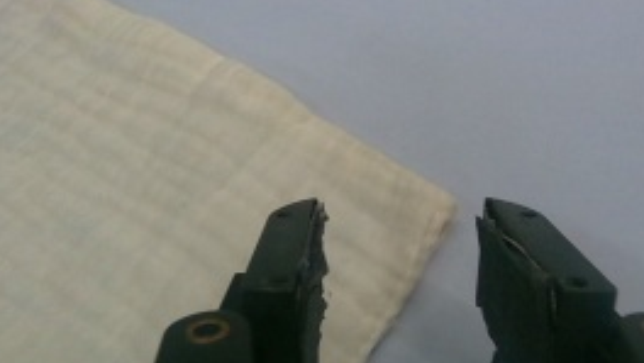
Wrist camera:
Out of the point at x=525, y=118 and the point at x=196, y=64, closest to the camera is the point at x=525, y=118.
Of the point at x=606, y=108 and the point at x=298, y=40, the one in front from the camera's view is the point at x=606, y=108.
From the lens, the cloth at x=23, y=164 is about 168 millimetres away.
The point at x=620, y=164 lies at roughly 143 millimetres from the camera.
